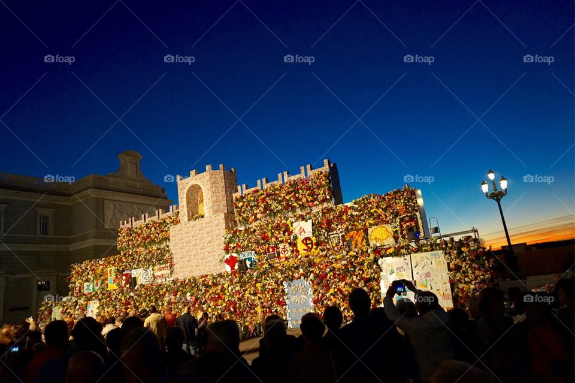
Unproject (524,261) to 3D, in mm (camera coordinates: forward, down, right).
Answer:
(21844, 4314, 14746)

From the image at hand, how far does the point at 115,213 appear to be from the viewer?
1111 inches

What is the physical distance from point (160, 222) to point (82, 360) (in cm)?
1811

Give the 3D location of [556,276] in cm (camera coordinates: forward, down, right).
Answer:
(914, 219, 700)

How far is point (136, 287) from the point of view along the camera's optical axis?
63.2 ft

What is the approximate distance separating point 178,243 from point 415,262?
11713 millimetres

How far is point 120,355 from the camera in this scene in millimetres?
2896

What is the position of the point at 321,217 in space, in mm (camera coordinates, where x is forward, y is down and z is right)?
(14203, 1040, 1366)

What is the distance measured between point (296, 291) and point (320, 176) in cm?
477

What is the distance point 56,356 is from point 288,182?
11.8 metres

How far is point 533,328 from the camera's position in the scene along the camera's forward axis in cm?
350

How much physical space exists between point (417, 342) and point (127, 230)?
2032 cm

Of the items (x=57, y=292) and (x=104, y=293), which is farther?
(x=57, y=292)

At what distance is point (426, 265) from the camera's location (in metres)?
11.9

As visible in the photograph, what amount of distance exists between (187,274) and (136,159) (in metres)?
18.0

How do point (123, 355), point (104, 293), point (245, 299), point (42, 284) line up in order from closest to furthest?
point (123, 355) < point (245, 299) < point (104, 293) < point (42, 284)

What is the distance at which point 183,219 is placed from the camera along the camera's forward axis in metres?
18.1

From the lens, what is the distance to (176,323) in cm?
1145

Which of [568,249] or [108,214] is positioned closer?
[568,249]

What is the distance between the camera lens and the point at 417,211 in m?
12.7

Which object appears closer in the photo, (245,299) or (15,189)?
(245,299)

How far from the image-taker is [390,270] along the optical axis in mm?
12484

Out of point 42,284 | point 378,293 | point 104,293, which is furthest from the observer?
point 42,284
